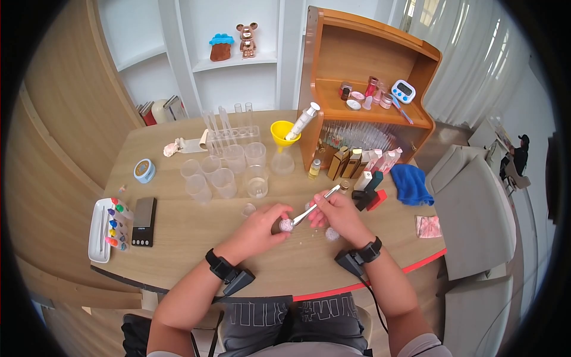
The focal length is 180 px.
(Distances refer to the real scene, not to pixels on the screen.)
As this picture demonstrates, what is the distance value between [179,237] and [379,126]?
665 millimetres

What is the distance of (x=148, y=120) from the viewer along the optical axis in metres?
1.20

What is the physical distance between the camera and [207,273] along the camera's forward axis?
0.28 m

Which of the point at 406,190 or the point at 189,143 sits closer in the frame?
the point at 406,190

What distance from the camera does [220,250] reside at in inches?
12.26

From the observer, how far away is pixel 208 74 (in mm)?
1195

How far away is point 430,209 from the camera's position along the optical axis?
437 mm

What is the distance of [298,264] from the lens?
366mm

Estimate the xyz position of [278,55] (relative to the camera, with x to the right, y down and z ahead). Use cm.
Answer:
(-3.2, -83.9, 105.0)

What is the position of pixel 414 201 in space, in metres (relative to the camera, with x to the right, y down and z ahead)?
(0.376, 0.069, 0.421)

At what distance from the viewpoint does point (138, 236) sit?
1.120 ft

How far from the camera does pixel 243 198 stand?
0.44 meters

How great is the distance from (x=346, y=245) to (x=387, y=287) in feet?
0.48

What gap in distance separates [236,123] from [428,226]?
0.62 meters

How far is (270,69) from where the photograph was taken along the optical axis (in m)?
1.17

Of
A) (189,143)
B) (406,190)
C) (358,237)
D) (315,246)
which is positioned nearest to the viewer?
(358,237)

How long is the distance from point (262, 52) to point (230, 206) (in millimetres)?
1146

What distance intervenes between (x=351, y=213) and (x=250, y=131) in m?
0.31

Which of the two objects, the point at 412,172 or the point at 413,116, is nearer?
the point at 413,116

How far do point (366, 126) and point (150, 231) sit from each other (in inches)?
27.77

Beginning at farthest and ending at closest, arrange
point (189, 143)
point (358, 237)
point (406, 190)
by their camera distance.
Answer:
point (189, 143) → point (406, 190) → point (358, 237)

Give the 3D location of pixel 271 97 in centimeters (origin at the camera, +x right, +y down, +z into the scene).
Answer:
(-8.8, -64.7, 137.1)
